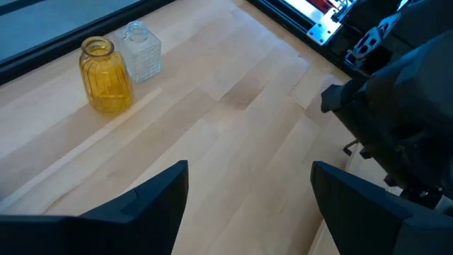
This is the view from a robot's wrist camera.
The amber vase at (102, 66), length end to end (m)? 0.113 m
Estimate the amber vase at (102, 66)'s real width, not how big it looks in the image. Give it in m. 0.056 m
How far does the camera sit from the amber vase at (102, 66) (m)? 0.291 m
